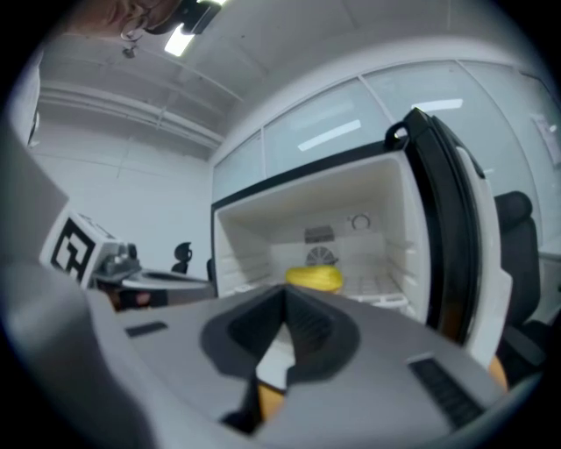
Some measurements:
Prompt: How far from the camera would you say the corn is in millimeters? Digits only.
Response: 206

